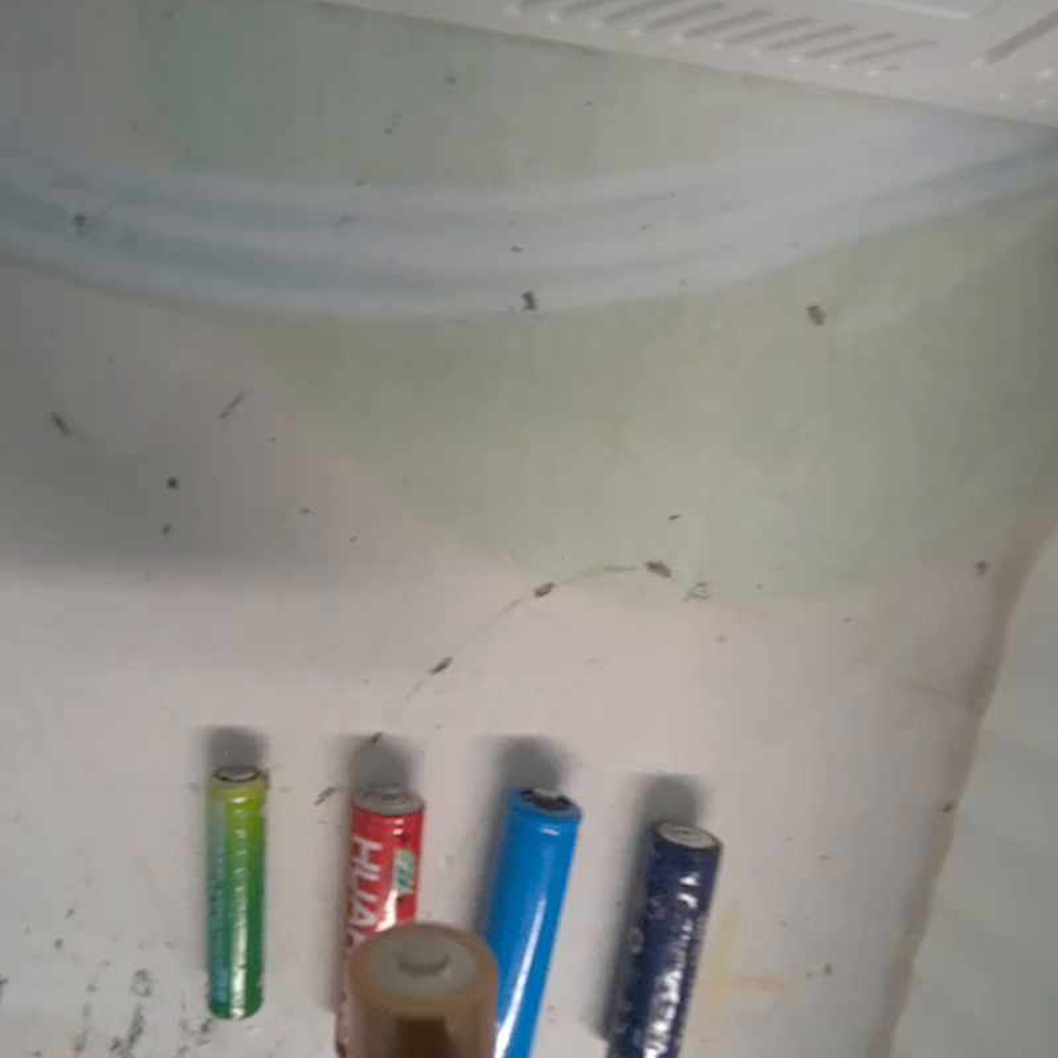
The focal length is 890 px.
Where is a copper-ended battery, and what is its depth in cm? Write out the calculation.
Pixel: (421, 1057)
Endpoints: (345, 1046), (495, 1051)
Size in pixels = √((495 - 345)² + (1051 - 1046)²) = 150 px
Actual size ≈ 1.4 cm
Depth = focal length × actual size / size in pixels = 890 × 1.4 / 150 = 8.3 cm
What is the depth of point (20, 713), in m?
0.154
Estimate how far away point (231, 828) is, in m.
0.153
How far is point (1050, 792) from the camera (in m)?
0.149
